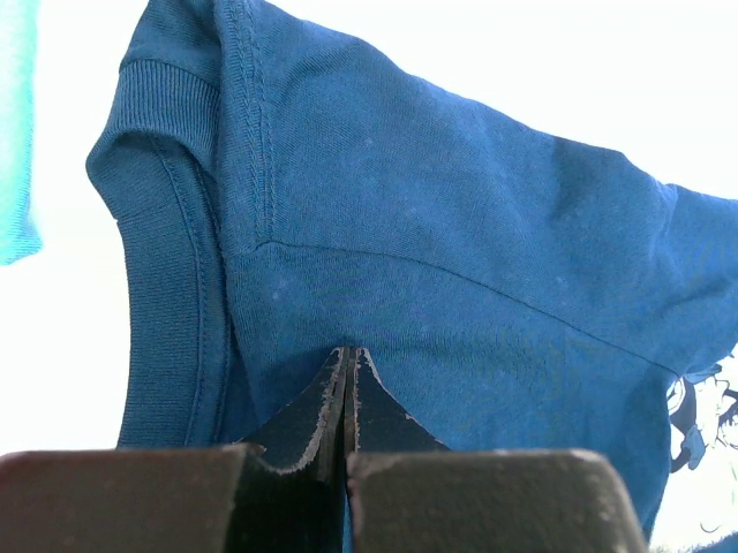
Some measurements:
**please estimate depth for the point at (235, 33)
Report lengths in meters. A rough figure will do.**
0.12 meters.

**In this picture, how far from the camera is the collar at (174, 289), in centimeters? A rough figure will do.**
12 centimeters.

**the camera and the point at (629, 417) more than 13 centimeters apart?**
Yes.

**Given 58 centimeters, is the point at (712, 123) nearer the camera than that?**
Yes.

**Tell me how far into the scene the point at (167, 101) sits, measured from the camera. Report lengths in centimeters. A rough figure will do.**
12 centimeters.

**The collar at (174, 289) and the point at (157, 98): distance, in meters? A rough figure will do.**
0.05 meters.

